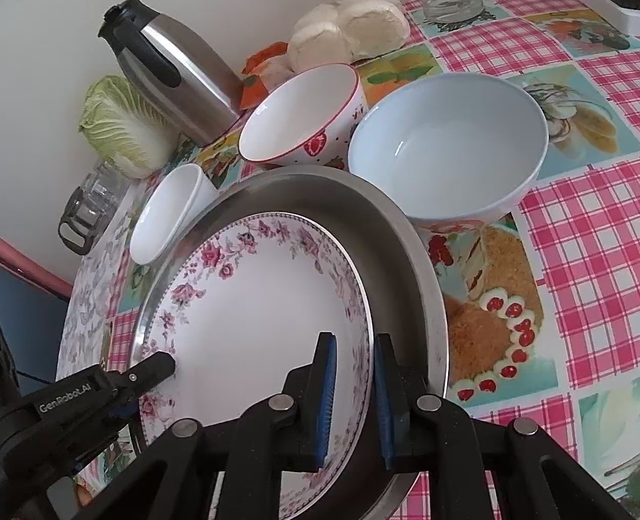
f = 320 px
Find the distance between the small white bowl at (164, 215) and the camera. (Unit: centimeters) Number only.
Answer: 32.9
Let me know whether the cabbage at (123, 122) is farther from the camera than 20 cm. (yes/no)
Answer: Yes
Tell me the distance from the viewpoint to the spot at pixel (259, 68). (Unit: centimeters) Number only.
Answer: 38.5
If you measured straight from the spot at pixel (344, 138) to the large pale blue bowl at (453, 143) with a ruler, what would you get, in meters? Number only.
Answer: 0.074
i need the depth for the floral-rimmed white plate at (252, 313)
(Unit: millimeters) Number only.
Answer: 197
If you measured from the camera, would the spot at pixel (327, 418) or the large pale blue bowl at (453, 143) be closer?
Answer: spot at pixel (327, 418)
